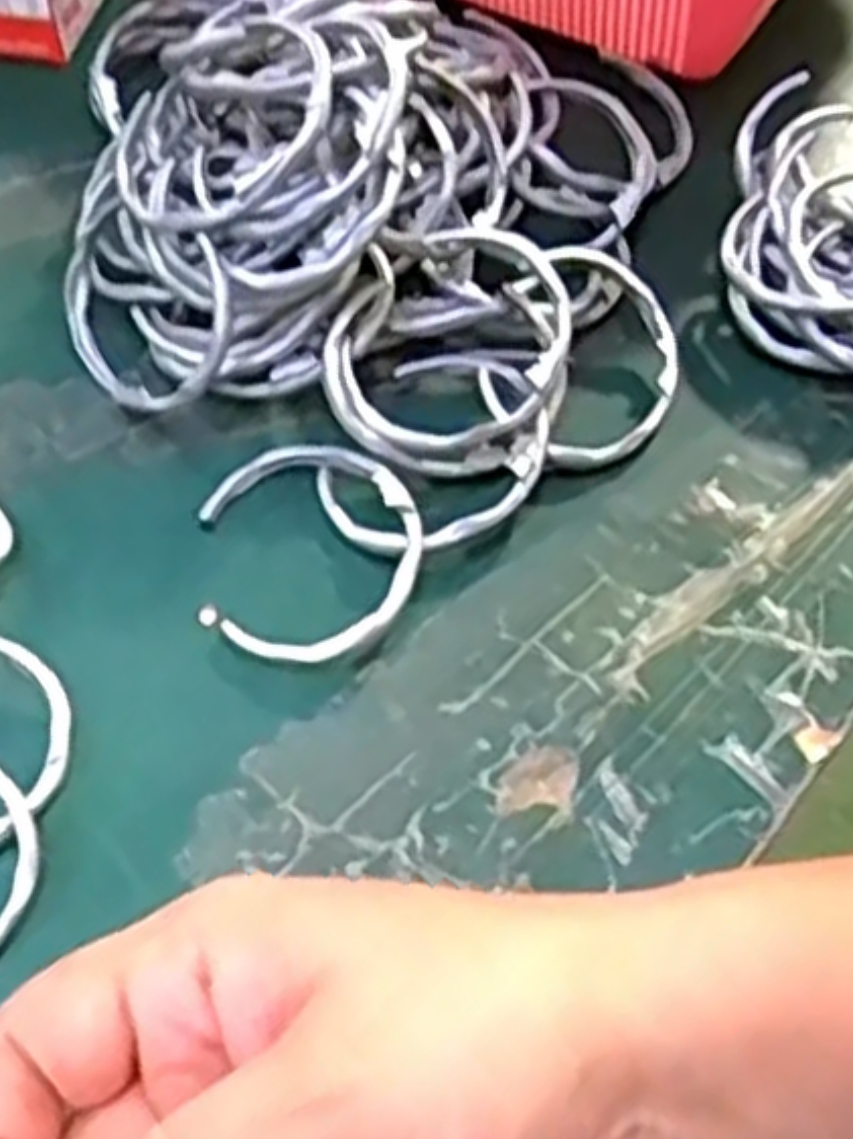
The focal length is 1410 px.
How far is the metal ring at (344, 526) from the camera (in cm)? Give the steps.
Edge pixels: (200, 522), (423, 522)
Physical span ≈ 5.7 cm
Span in the image = 423 - 200 = 223 px
Distance from the camera = focal length · physical span / span in the image = 1410 · 5.7 / 223 = 36.0 cm
